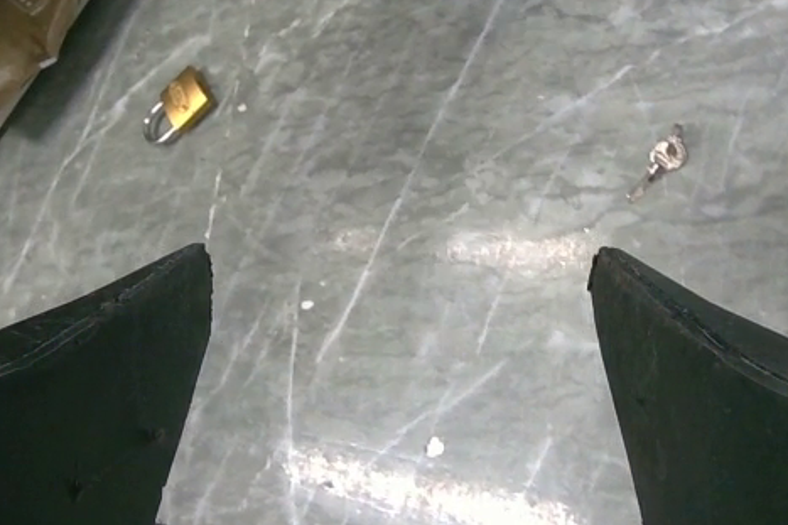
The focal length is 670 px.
[request] With depth measured from the camera, does `depth(the brass padlock) < depth(the silver key at (669, 156))` hold?
[reply] no
[request] If the silver key at (669, 156) and the brass padlock swapped places, would the silver key at (669, 156) look bigger to the camera afterward?
[reply] no
[request] Which of the silver key at (669, 156) or the brass padlock does not have the other one to its right, from the camera's view?
[reply] the silver key
[request] Tap the silver key at (669, 156) on its left side, camera view. Does the silver key at (669, 156) end up farther or closer, relative to the brass padlock?
[reply] farther
